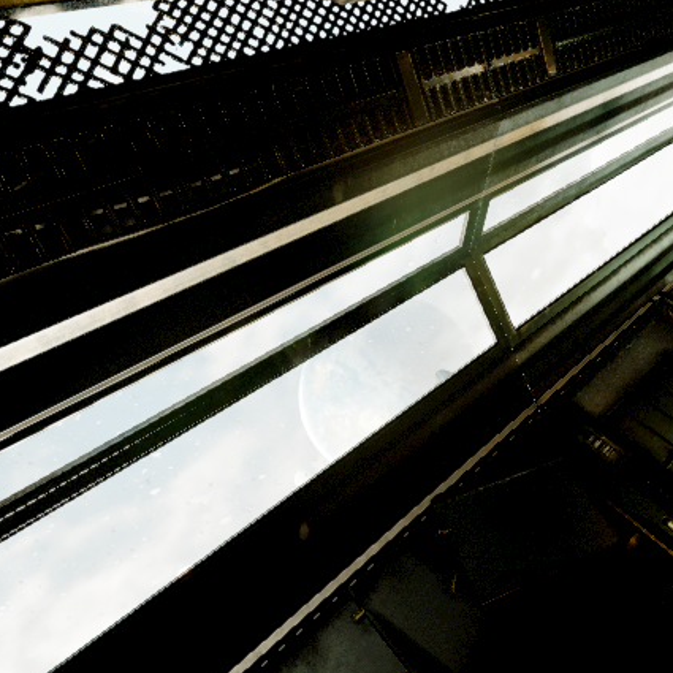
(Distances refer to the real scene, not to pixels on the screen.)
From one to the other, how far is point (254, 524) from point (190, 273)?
4.38ft

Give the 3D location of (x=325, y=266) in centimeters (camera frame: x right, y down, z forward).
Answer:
(-5, -35, 250)

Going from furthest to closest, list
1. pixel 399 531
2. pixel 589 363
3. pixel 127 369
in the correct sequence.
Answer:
pixel 589 363, pixel 399 531, pixel 127 369

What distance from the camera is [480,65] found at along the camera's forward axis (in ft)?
8.58

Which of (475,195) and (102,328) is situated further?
(475,195)

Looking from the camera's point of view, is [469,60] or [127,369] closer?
[127,369]

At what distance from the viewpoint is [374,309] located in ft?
9.86

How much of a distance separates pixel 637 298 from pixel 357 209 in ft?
10.2

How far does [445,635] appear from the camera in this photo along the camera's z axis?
8.56 ft

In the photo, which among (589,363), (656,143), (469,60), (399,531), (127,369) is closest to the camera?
(127,369)

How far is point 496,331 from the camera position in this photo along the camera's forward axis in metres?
3.43

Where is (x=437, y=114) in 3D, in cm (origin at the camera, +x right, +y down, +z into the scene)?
(52, -113, 252)

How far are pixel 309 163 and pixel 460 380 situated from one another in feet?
5.79

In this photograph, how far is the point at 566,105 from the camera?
3.07 meters

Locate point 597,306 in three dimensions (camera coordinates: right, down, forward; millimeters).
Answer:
(2117, -249, 3952)

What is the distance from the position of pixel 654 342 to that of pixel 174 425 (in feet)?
12.3

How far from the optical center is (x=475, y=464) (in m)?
3.26

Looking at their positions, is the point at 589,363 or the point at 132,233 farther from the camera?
the point at 589,363

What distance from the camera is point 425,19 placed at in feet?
7.81

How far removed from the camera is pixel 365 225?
2509 mm

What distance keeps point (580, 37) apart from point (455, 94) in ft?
3.90

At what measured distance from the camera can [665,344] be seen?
401cm

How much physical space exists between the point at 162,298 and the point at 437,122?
156cm
